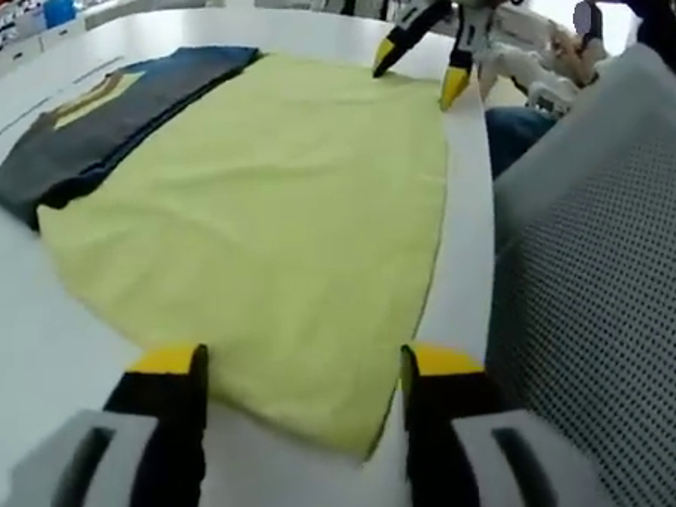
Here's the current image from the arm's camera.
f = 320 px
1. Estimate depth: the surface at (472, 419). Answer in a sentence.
The depth of the surface at (472, 419) is 7.1cm.
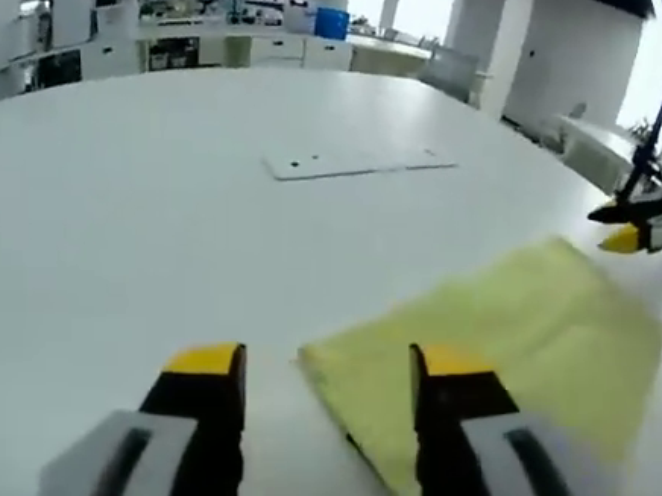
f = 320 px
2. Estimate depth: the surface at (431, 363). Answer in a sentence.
The depth of the surface at (431, 363) is 10.3cm.
